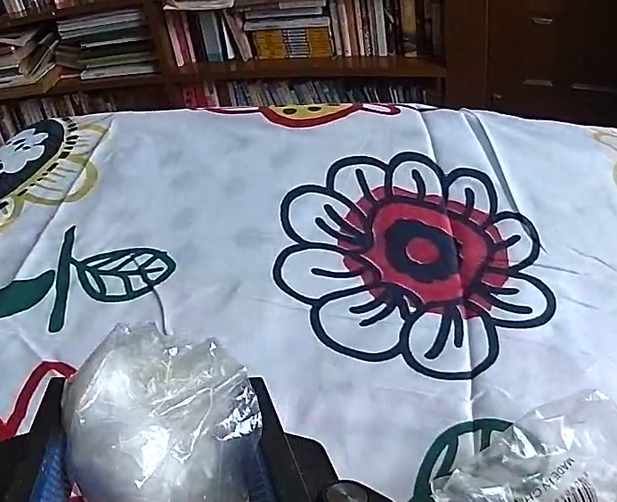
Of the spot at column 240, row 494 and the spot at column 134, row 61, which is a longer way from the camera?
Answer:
the spot at column 134, row 61
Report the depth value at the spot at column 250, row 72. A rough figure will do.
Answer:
1.5 m
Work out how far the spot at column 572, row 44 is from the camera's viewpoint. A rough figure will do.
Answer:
1.4 m
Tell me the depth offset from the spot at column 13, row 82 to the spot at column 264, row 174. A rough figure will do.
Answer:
-1.2 m
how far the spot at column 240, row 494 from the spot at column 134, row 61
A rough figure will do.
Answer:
1.6 m
